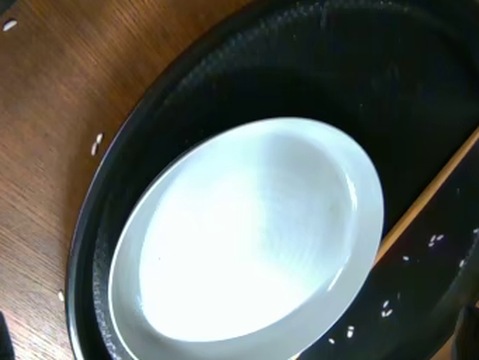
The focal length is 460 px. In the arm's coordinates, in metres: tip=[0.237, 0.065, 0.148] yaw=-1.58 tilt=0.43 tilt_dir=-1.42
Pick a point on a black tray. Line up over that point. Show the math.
Black tray: pixel (367, 51)
Spot straight below the gripper: (111, 137)
Offset right in the picture: about 0.159 m
Offset up in the picture: about 0.031 m
Picture right, in the arm's axes = (cos(yaw), sin(yaw)) = (cos(-1.58), sin(-1.58)) = (-0.009, -1.000)
Picture up, in the arm's axes = (-sin(yaw), cos(yaw)) = (1.000, -0.009)
Move = offset right * picture right + offset up * picture up = 0.159 * (-0.009, -1.000) + 0.031 * (1.000, -0.009) = (0.030, -0.159) m
New position = tip + move = (0.237, 0.065) + (0.030, -0.159) = (0.267, -0.094) m
Distance to move = sqrt(0.030^2 + (-0.159)^2) = 0.162 m
Already lined up (within 0.02 m)? 0.162 >= 0.02, so no
